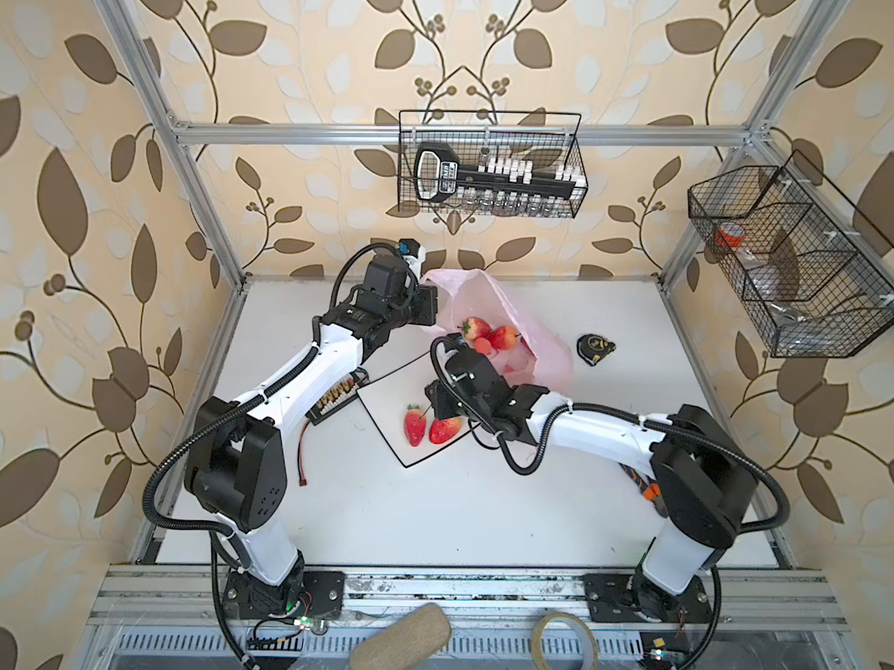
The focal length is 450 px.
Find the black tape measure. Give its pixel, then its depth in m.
(592, 347), 1.045 m
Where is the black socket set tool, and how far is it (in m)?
(439, 172), 0.856 m
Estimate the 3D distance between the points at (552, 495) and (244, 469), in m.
0.633
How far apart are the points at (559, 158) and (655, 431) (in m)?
0.684
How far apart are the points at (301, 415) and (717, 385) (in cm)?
100.1
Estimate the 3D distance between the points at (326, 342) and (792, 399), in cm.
87.5
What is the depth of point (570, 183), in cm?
84.5
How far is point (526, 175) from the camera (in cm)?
83.2
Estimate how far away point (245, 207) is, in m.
1.100
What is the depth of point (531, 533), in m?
0.821
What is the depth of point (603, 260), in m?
1.222
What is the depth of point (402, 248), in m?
0.752
